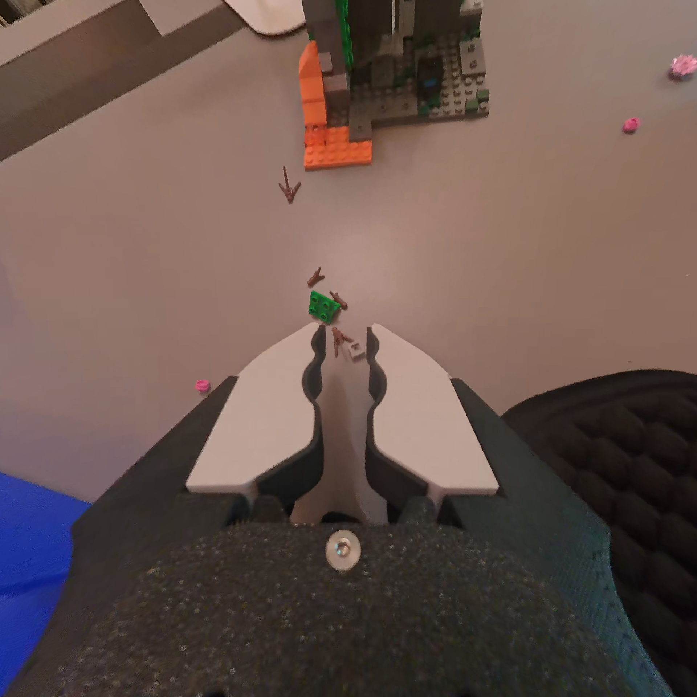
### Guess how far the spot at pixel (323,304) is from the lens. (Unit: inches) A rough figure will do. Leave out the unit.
7

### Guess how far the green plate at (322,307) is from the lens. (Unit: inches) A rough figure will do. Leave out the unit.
7

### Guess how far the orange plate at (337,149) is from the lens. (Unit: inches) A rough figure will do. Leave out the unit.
8

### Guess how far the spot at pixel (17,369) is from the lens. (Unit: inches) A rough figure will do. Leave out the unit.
8

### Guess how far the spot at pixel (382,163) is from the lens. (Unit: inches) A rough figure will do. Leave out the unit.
8

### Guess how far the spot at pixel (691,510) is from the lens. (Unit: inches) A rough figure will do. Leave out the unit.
5

